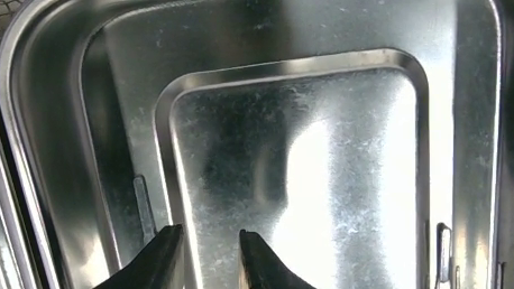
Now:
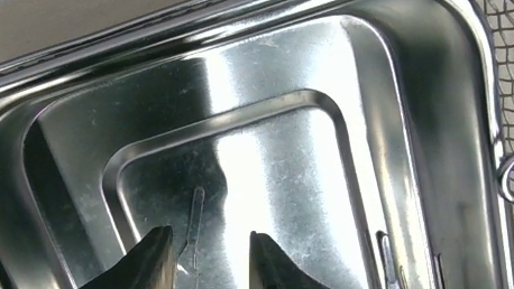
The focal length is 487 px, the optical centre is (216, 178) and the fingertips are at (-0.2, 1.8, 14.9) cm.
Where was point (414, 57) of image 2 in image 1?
out of view
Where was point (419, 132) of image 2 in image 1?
[513, 119]
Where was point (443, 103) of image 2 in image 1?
out of view
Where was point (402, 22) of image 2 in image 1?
out of view
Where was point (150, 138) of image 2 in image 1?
[213, 71]
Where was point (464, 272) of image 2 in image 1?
out of view
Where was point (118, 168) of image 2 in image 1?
[174, 96]
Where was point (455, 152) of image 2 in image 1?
out of view
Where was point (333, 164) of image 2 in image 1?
[405, 138]
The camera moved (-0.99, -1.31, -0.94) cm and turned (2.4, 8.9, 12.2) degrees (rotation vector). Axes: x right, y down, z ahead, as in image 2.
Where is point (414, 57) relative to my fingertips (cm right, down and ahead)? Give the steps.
Match in image 1: out of view, so can't triangulate
Depth ≈ 17.4 cm
Right of the camera = (x - centre x) · depth / focal length = (414 - 216) · 17.4 / 487 = 7.1 cm
Down from the camera = (y - centre y) · depth / focal length = (57 - 178) · 17.4 / 487 = -4.3 cm
Offset = (right, down, depth) - fingertips = (7.1, -4.3, 17.4) - (-0.2, 1.8, 14.9) = (7.3, -6.1, 2.5) cm
Is that point where the fingertips would close? no
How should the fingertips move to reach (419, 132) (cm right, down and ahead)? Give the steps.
Match in image 1: (513, 119)
Lens distortion: small
Corrected for the turn = (513, 119) rotated by (-2.4, -8.9, -12.2) degrees = (402, 94)
Disparity in y = 94 - 132 = -38 px
Pixels from centre = 94 - 178 = -84 px
Depth = (focal length · move down - pixels from centre · move ahead) / disparity = (487 · (-1.31) - (-84) · (-0.94)) / (-38) = (-637.97 - 78.96) / (-38) = -716.93 / (-38) = 18.9 cm
Right of the camera = (x - centre x) · depth / focal length = (419 - 216) · 18.9 / 487 = 7.9 cm
Down from the camera = (y - centre y) · depth / focal length = (132 - 178) · 18.9 / 487 = -1.8 cm
Offset = (right, down, depth) - fingertips = (7.9, -1.8, 18.9) - (-0.2, 1.8, 14.9) = (8.1, -3.6, 4.0) cm
Is that point where the fingertips would close? no
